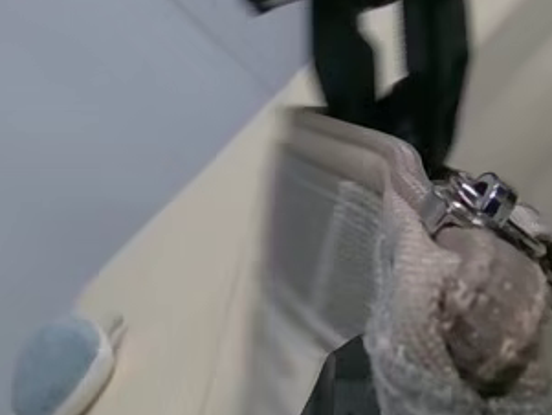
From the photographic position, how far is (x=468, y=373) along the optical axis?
0.187 feet

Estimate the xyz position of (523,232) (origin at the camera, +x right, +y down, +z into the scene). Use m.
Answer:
(0.025, 0.003, 0.072)

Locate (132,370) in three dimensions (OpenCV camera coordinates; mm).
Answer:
(-102, 117, 520)

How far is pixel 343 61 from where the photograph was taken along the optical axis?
20.2cm

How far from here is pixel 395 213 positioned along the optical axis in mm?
78

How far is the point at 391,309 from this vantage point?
0.06m

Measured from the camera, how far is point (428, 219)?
7.3cm

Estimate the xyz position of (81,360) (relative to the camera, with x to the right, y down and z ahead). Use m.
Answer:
(-0.144, 0.115, 0.542)

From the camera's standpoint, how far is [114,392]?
522mm

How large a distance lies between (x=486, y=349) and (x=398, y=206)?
1.00 inches

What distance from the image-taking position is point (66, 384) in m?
0.53

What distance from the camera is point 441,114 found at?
199 millimetres

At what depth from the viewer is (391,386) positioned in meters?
0.06
